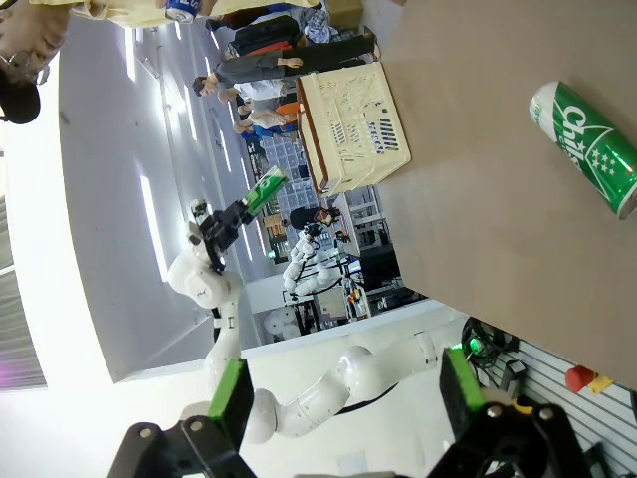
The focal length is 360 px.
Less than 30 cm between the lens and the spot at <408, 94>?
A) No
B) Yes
A) No
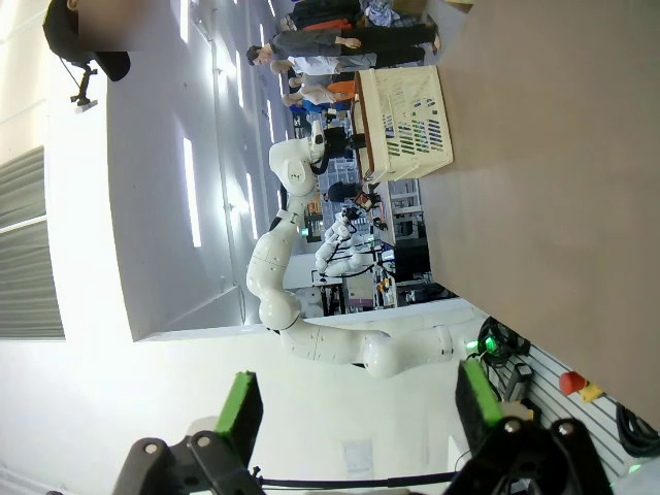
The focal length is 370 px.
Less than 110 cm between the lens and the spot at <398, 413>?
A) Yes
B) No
B) No
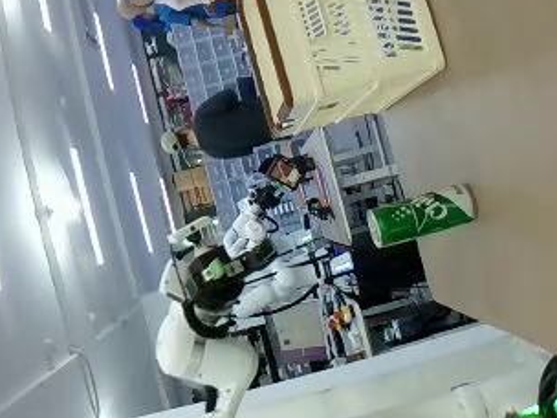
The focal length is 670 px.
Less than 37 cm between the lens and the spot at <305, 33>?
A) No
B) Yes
A) No
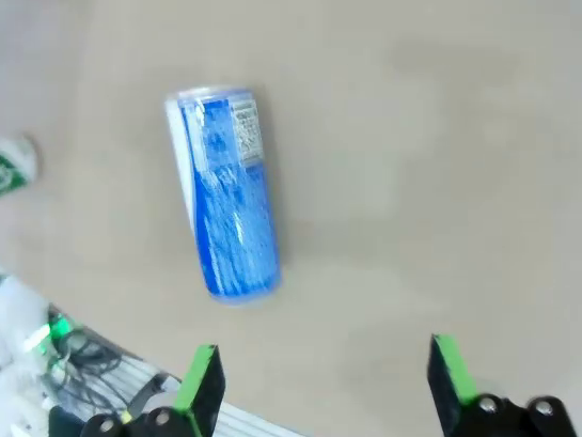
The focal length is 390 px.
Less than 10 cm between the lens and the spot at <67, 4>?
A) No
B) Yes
A) No
